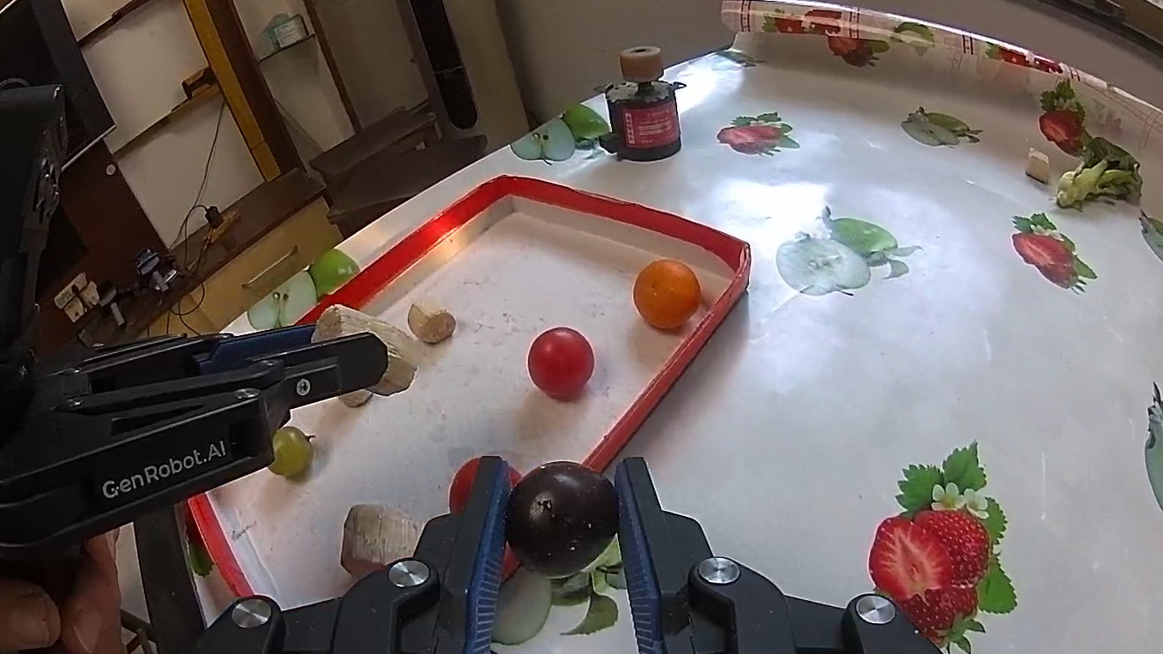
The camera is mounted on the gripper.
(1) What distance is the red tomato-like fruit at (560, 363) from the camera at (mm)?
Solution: 244
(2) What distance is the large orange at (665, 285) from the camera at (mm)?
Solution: 260
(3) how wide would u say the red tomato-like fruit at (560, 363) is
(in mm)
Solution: 31
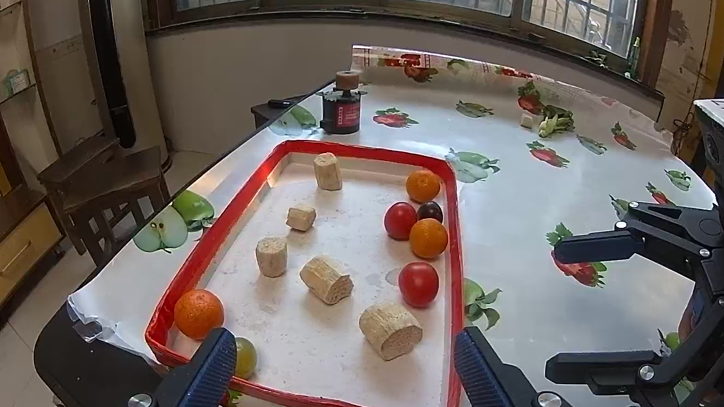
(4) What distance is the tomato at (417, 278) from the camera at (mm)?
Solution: 248
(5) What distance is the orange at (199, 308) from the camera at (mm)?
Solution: 212
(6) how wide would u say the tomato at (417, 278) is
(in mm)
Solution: 31
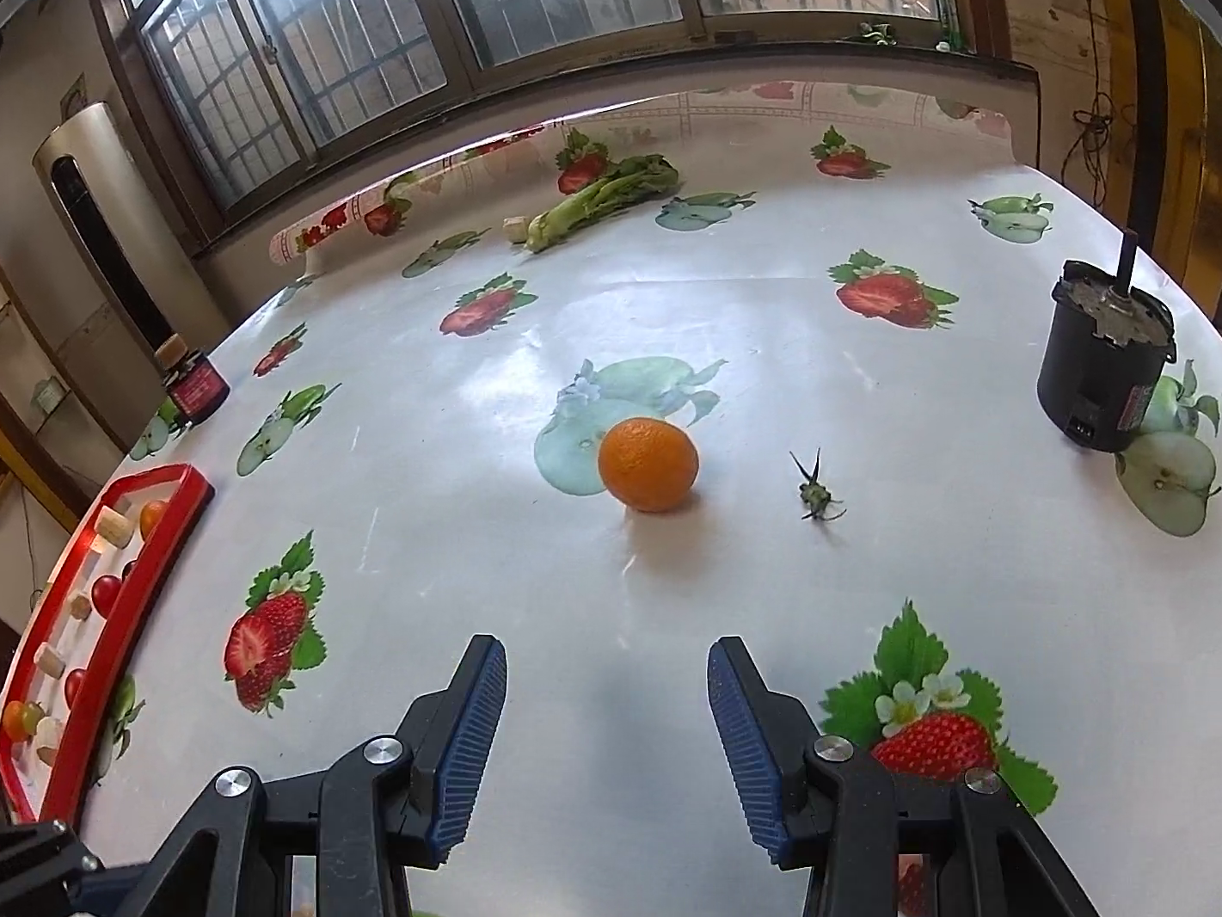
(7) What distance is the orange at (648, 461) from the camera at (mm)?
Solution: 179
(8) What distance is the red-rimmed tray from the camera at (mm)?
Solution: 285
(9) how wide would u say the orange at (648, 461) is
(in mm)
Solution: 36
